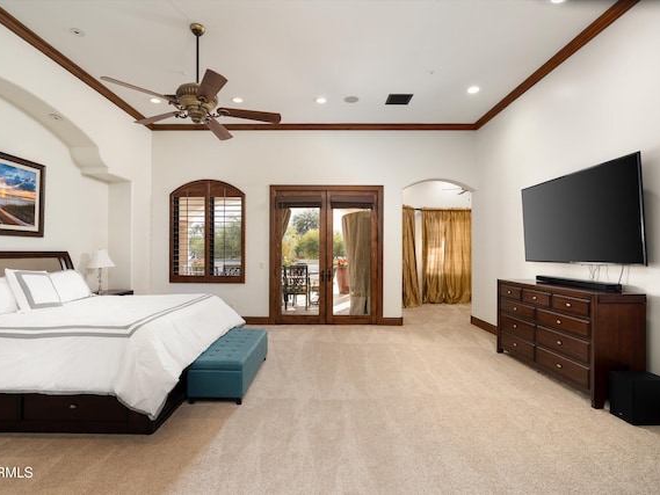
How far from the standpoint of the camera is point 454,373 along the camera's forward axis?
362cm

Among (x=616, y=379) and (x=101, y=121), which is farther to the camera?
(x=101, y=121)

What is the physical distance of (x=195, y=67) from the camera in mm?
4058

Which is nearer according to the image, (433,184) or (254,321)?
(254,321)

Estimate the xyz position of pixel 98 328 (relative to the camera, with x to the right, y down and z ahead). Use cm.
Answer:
(-168, 59, 237)

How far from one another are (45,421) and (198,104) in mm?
2784

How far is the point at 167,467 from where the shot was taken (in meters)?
2.00

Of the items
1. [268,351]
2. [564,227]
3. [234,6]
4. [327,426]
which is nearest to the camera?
[327,426]

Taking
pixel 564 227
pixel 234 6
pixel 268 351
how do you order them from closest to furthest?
pixel 234 6
pixel 564 227
pixel 268 351

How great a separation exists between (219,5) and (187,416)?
3588 millimetres

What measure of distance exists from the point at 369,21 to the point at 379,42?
35 centimetres

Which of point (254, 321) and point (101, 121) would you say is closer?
point (101, 121)

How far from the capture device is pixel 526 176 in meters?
4.55

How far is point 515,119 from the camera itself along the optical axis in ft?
15.7

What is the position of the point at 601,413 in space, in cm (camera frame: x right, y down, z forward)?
(221, 135, 278)

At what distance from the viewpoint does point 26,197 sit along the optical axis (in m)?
3.81

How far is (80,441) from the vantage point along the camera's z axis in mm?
2258

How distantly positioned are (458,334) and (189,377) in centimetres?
410

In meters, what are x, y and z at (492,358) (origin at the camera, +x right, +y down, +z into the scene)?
(1.97, 1.36, 4.12)

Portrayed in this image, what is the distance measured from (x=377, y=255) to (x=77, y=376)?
4.55 meters

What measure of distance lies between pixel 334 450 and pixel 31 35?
4.87m

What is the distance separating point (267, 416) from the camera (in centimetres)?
264

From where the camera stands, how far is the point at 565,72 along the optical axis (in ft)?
12.5
